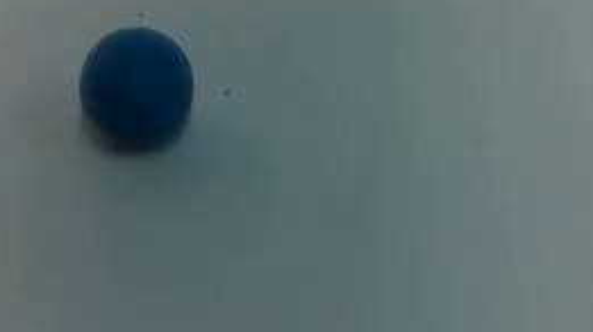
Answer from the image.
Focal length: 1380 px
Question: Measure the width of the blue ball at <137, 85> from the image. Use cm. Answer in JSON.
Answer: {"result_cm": 4.1}

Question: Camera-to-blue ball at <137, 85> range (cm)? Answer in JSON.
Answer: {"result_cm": 50.0}

